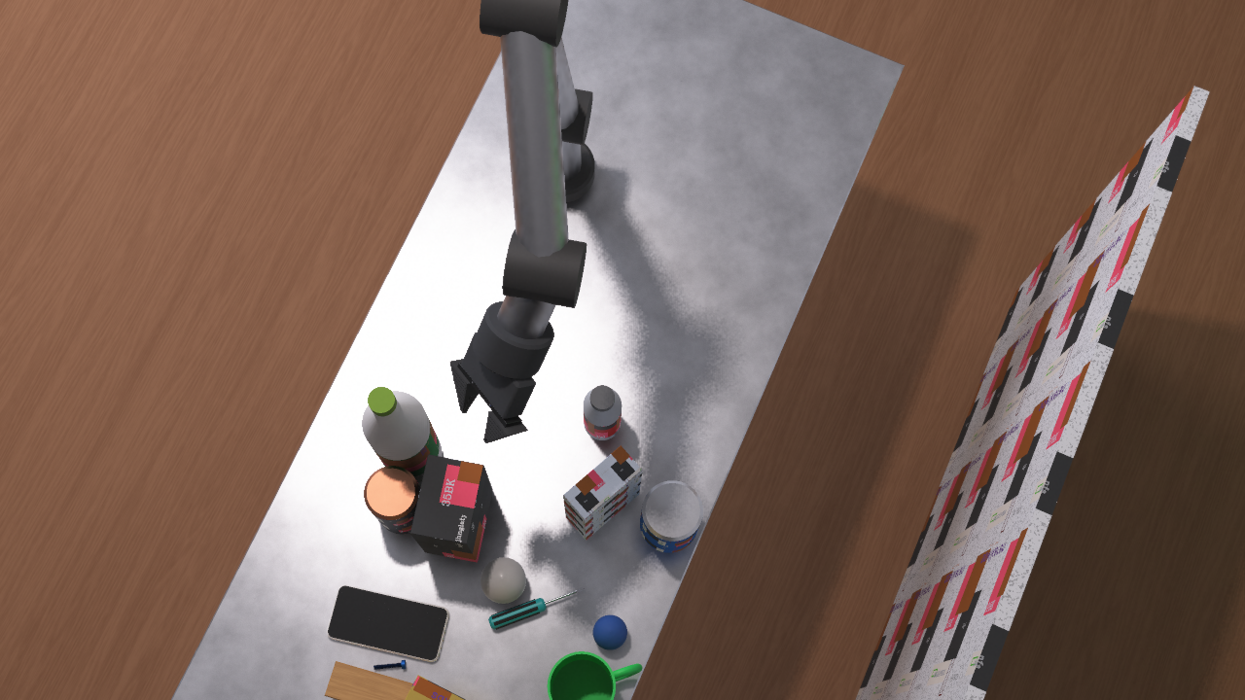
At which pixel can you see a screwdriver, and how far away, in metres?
[521,612], 1.932 metres

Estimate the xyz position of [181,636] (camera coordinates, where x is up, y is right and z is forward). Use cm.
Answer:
(-47.1, -72.5, 256.1)

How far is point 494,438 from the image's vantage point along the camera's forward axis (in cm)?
160.6

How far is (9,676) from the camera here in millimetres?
2540

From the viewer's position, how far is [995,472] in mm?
2151

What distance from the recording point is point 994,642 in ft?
5.71

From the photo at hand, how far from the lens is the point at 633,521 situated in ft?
6.50

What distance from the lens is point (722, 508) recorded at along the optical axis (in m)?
2.63

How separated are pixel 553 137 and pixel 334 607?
76.8 centimetres

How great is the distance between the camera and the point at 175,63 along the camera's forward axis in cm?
282.8

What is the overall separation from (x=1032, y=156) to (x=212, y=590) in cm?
161.8

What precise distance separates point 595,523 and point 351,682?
0.35 m

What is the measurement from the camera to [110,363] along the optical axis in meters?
2.68

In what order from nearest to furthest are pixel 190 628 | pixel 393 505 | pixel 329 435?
pixel 393 505 < pixel 329 435 < pixel 190 628

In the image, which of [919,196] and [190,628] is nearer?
[190,628]

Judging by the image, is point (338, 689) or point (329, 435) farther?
point (329, 435)

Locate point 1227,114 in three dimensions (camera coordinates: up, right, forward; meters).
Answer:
(0.429, 1.099, 2.833)

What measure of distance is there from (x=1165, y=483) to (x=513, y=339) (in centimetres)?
154.1
